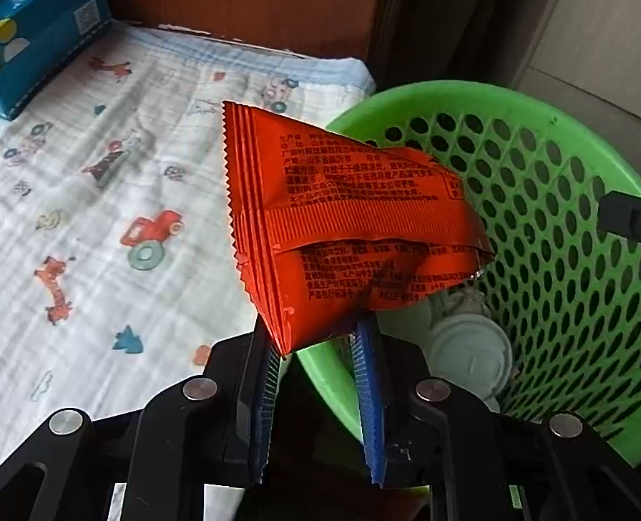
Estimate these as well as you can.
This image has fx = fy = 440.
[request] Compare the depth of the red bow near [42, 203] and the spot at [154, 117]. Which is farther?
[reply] red bow not found
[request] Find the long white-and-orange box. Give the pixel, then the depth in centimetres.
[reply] no long white-and-orange box in this image
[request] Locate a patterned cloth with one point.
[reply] [27, 247]
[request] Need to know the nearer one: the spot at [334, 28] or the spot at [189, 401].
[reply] the spot at [189, 401]
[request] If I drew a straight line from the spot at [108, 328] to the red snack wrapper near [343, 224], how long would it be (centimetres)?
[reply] 18.8 centimetres
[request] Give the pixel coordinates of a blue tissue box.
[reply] [27, 38]
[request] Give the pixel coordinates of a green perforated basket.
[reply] [586, 232]
